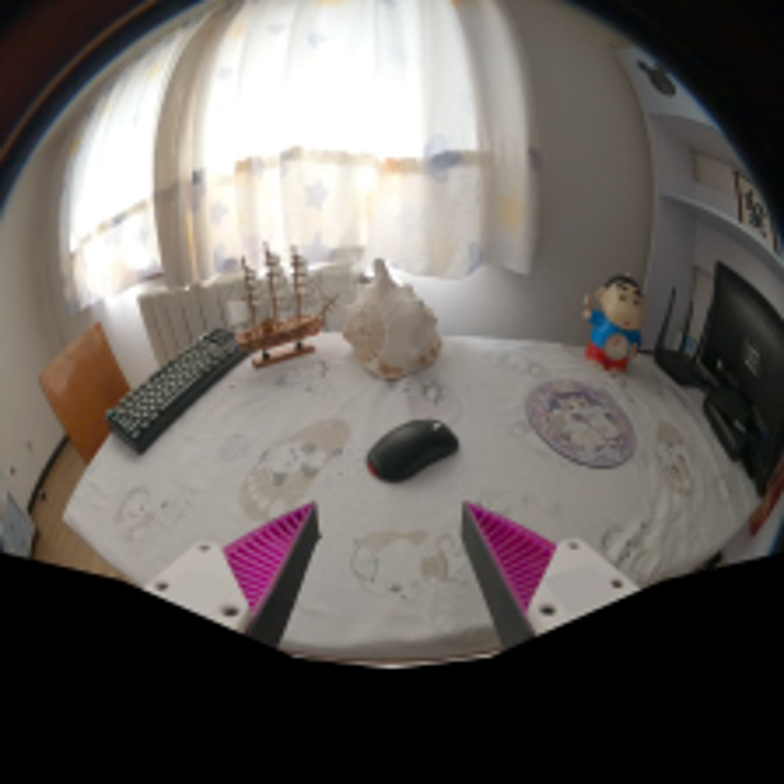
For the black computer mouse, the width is 58 mm.
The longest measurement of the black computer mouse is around 114 mm.
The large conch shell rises 142 mm from the table.
